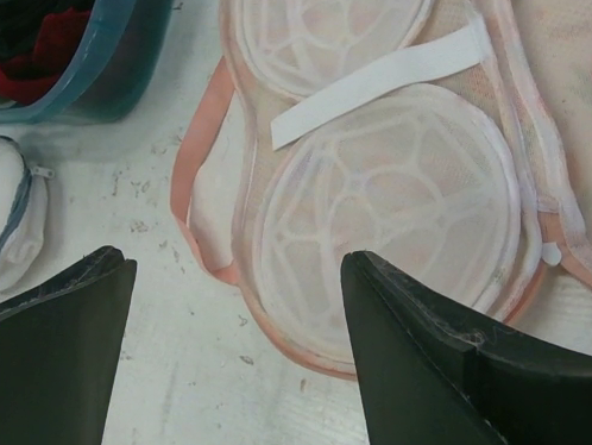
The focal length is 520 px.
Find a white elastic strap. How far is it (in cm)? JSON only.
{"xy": [446, 56], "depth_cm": 26.7}
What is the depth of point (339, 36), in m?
0.332
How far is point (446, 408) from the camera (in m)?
0.075
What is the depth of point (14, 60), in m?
0.414
